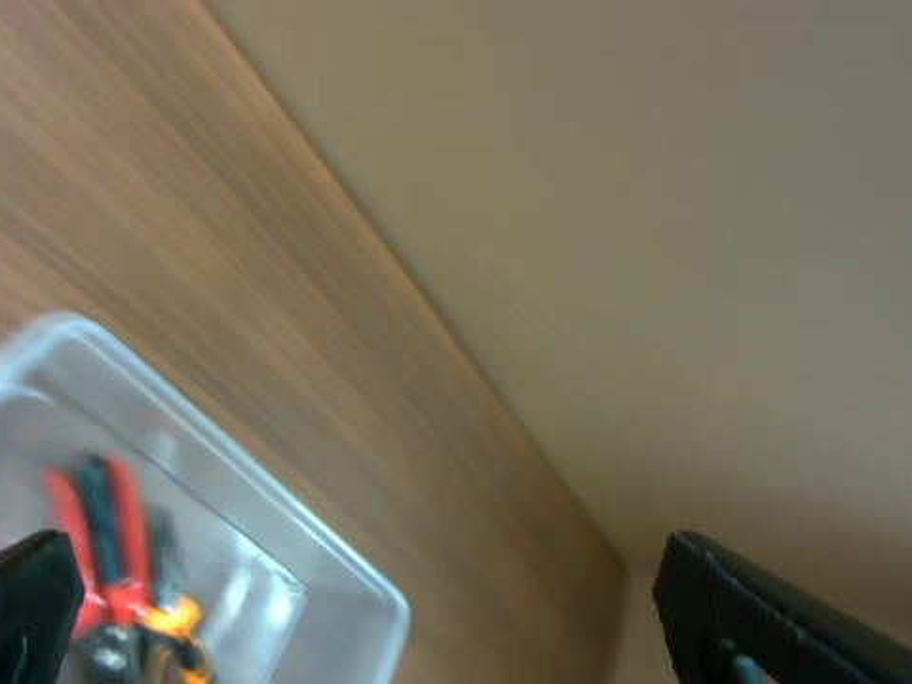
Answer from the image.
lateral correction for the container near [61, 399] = left
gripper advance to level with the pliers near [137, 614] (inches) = 7.4
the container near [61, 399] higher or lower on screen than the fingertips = higher
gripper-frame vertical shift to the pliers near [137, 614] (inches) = down by 9.3
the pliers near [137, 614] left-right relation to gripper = left
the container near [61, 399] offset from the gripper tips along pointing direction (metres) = 0.240
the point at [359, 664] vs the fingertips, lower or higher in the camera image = lower
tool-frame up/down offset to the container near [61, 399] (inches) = down by 4.6
